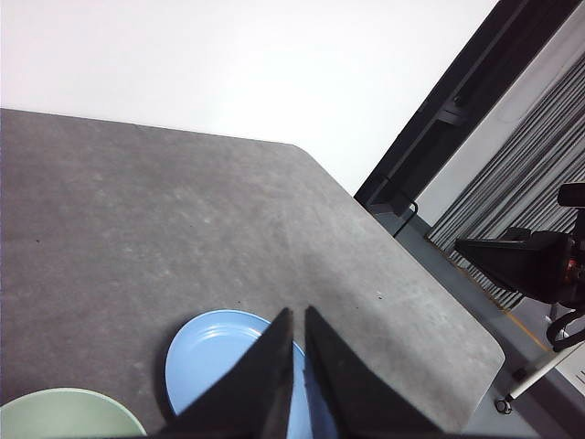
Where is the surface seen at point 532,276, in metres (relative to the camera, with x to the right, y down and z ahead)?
(0.196, 0.048, 0.350)

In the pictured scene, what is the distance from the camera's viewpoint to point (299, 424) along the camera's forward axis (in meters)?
0.48

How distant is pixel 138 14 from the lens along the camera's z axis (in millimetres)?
672

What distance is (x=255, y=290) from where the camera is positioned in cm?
64.1

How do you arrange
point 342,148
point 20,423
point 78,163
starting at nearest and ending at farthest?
point 20,423 < point 78,163 < point 342,148

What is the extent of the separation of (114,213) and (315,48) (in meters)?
0.65

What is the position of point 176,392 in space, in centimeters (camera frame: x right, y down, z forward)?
(-12.7, 18.0, 43.3)

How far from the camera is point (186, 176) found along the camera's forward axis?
0.79 meters

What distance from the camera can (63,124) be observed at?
69.5 cm

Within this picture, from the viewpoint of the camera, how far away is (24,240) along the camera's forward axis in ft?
1.58

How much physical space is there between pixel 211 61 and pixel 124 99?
185 mm

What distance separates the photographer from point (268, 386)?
7.9 cm

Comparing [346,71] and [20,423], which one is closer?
[20,423]

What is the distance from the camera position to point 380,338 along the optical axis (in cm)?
72.5

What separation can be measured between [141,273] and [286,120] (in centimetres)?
71.1

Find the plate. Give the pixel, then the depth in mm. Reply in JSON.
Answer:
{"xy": [215, 356], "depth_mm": 503}

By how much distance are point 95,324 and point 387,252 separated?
0.71m

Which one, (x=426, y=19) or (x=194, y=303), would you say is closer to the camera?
(x=194, y=303)
